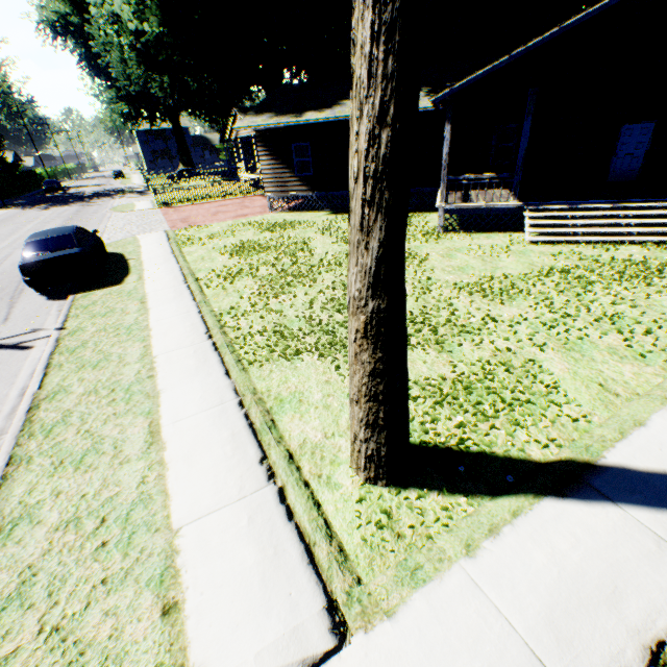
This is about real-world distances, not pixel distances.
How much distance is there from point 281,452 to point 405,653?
236cm

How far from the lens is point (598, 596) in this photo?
2.81 metres

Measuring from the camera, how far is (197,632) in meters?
2.80

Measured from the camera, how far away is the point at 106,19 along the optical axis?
877 inches

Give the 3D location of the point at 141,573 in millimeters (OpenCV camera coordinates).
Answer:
(-1859, 2323, 3225)

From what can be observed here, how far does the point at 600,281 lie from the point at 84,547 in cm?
1092

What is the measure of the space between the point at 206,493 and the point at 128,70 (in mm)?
29967

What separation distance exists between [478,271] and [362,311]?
787 cm

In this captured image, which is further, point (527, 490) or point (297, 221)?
point (297, 221)

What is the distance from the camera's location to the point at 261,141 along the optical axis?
60.3ft

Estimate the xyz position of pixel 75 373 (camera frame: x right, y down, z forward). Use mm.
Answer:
(-4922, 766, 6363)

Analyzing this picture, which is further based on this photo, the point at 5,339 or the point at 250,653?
the point at 5,339

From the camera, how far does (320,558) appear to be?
3.22 m

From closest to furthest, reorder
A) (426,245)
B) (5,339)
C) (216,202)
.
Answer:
(5,339)
(426,245)
(216,202)

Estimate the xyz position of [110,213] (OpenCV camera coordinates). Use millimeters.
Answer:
(-16951, -9170, 25406)

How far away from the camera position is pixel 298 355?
6.48 metres

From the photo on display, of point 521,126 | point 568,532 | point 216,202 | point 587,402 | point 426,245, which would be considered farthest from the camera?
point 216,202

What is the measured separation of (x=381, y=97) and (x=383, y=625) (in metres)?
3.96

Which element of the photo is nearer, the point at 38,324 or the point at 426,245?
the point at 38,324

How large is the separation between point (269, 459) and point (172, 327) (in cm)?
484

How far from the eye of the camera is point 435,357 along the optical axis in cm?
609

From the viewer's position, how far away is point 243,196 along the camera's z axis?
2817 centimetres

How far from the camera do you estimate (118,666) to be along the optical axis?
8.69ft
